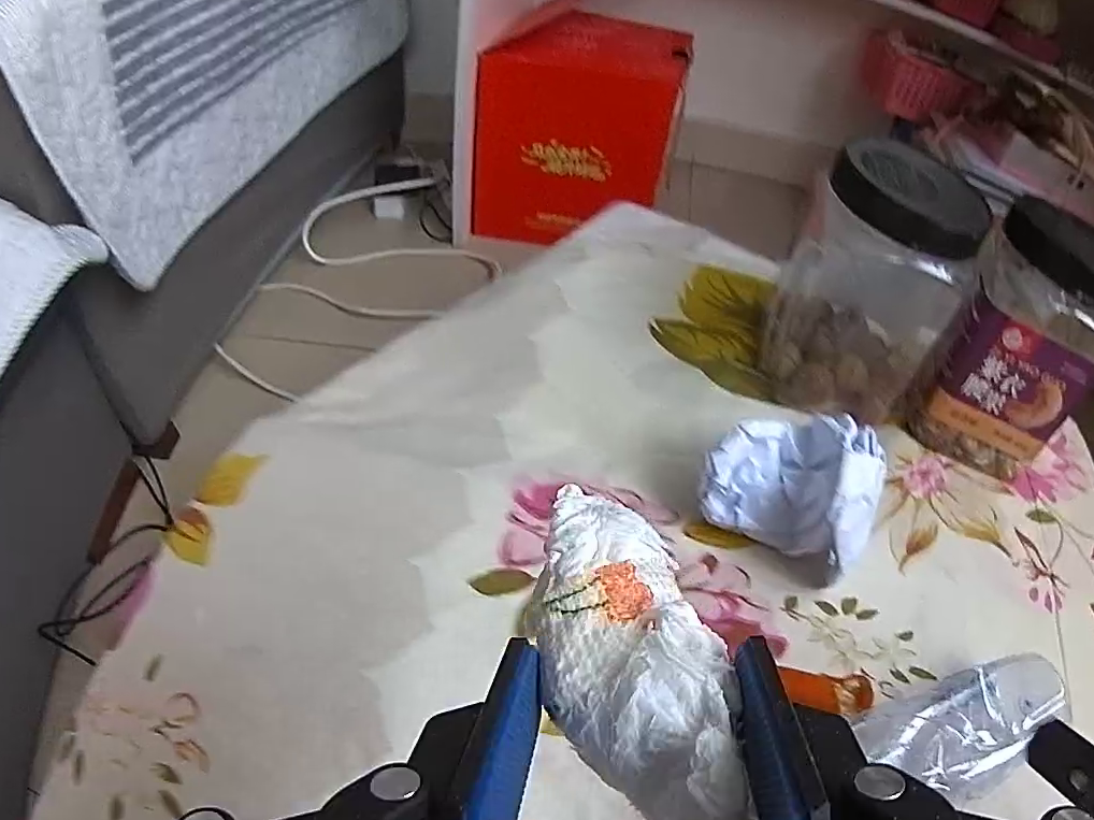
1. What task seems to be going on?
Picking up crumpled tissue
2. Does the width of the crumpled white paper ball seen at (797, 485) exceed 5 inches? Write 1 for yes and 0 for no.
0
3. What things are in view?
A tissue, crumpled paper, clear plastic, an orange item, two jars, a floral-covered table, a red box, cables, a sofa, a shelf and a pink basket.
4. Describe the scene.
A gripper with blue-lined jaws holds a crumpled white tissue with an orange print above a table with a floral cover. A crumpled white sheet, clear plastic, an orange item and two dark-lidded jars are also on the table. Behind it are a grey sofa, white cables on the floor and a red box by a white shelf.
5. How far do you reckon the crumpled white paper ball seen at (797, 485) is from the orange box seen at (577, 130)?
About 26 inches
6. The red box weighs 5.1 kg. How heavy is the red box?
5.1 kg
